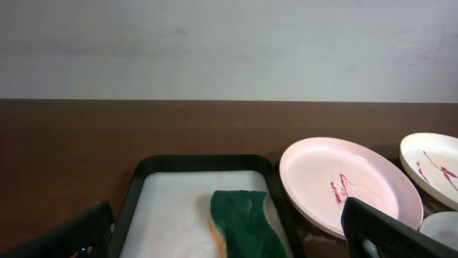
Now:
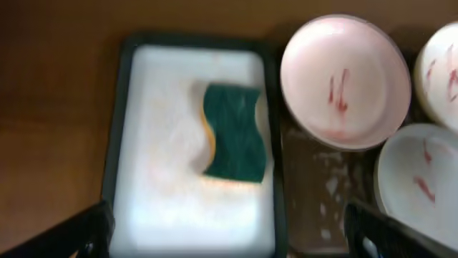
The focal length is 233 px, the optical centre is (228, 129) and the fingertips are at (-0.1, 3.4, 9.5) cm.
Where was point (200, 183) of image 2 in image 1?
out of view
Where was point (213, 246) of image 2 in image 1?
out of view
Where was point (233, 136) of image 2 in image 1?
[245, 236]
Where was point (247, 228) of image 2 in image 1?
out of view
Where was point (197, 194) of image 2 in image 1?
out of view
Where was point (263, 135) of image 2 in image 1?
[278, 234]
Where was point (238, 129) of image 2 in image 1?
[249, 229]
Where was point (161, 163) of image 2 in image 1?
out of view
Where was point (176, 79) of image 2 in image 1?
[183, 196]
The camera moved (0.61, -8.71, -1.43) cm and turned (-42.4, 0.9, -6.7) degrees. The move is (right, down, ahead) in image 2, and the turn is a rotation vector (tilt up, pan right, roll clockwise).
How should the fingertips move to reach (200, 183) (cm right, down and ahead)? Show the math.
In image 1: out of view, so can't triangulate
Depth by eye ≈ 27.0 cm
Right of the camera = (x - centre x) * depth / focal length = (200 - 228) * 27.0 / 233 = -3.2 cm
Down from the camera = (y - centre y) * depth / focal length = (183 - 129) * 27.0 / 233 = 6.3 cm
Offset = (right, down, depth) - fingertips = (-3.2, 6.3, 27.0) - (-0.1, 3.4, 9.5) = (-3.1, 2.9, 17.5) cm
Between the fingers? no
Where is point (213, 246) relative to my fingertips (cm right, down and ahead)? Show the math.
In image 1: out of view, so can't triangulate
Depth by eye ≈ 25.3 cm
Right of the camera = (x - centre x) * depth / focal length = (213 - 228) * 25.3 / 233 = -1.6 cm
Down from the camera = (y - centre y) * depth / focal length = (246 - 129) * 25.3 / 233 = 12.7 cm
Offset = (right, down, depth) - fingertips = (-1.6, 12.7, 25.3) - (-0.1, 3.4, 9.5) = (-1.5, 9.3, 15.8) cm
Between the fingers? no
